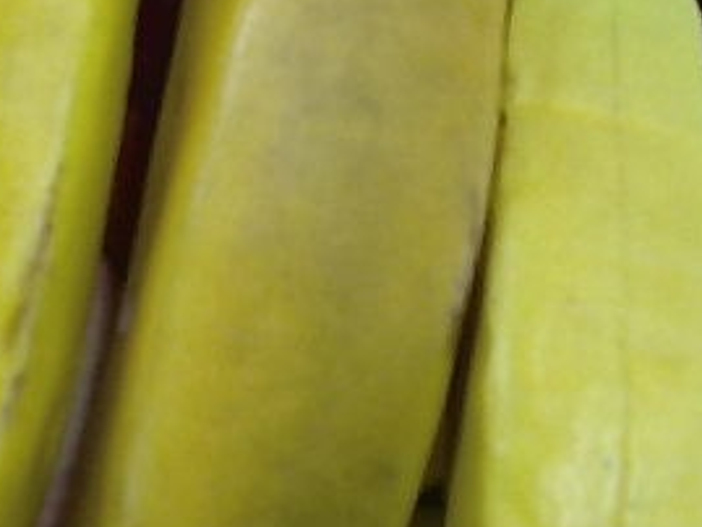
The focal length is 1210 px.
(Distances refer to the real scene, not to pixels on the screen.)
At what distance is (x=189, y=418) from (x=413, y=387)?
0.025 m

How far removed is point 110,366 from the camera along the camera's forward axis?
0.137 meters

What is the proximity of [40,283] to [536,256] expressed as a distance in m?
0.055

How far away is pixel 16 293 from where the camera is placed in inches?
4.96

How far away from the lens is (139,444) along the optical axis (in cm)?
13.1

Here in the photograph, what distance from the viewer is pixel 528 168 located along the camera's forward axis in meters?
0.145

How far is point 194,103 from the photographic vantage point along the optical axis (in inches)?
5.43

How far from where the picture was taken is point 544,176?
0.144 metres

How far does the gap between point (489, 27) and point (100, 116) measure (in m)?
0.048

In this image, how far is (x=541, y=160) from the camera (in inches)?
5.71

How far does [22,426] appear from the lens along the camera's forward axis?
0.127 meters

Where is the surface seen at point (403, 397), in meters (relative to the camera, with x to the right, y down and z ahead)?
(0.006, 0.015, 0.138)

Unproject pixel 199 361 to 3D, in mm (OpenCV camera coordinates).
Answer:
(-16, 11, 132)

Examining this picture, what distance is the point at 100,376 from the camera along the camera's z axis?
5.43 inches

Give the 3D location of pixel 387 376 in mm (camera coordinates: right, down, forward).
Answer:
(4, 13, 137)
